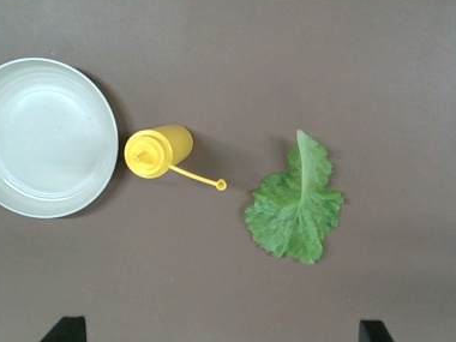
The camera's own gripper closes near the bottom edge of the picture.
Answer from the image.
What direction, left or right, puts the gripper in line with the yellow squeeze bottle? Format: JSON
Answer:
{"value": "left"}
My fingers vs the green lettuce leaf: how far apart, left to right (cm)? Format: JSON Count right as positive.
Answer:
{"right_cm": 5.9}
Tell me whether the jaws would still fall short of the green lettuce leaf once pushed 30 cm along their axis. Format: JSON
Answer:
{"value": true}
